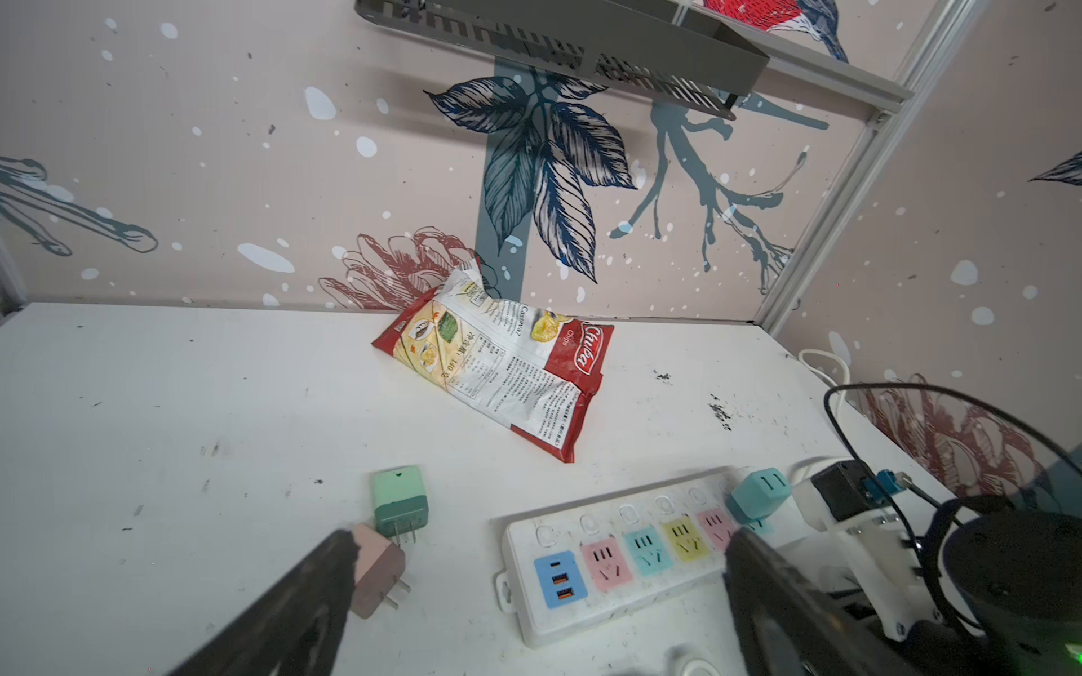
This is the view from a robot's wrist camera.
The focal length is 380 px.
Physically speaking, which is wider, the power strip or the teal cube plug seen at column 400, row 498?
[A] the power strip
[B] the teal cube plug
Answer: [A] the power strip
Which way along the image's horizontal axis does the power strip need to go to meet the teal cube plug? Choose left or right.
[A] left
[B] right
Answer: [A] left
